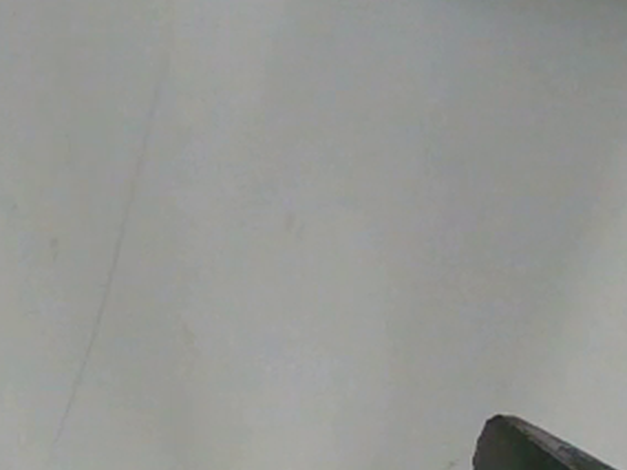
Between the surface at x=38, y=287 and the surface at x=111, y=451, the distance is 76 millimetres.
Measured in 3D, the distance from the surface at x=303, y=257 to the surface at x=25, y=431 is 151 millimetres.
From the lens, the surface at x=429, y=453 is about 343 millimetres away.
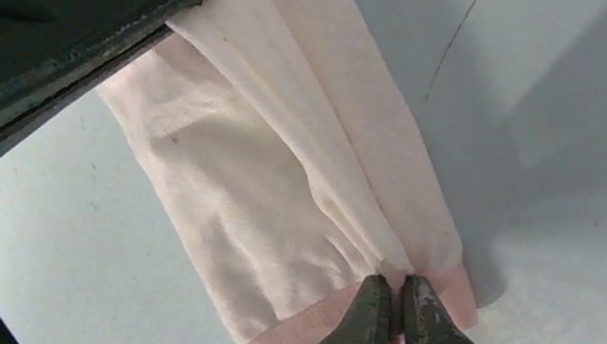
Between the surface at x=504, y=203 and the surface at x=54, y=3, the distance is 102 millimetres.
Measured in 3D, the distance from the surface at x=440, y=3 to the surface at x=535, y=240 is 58 millimetres.
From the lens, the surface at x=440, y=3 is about 140 millimetres away.
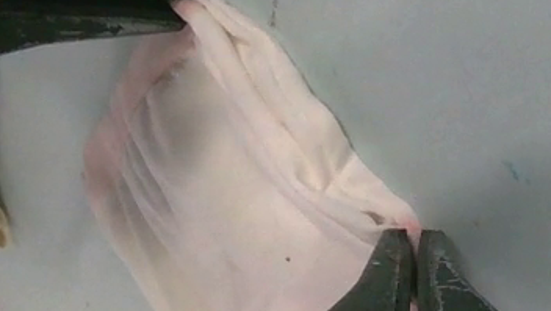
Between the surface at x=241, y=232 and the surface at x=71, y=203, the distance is 172 millimetres.
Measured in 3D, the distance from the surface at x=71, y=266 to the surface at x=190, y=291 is 179 millimetres.
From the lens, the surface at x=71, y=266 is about 388 millimetres away.
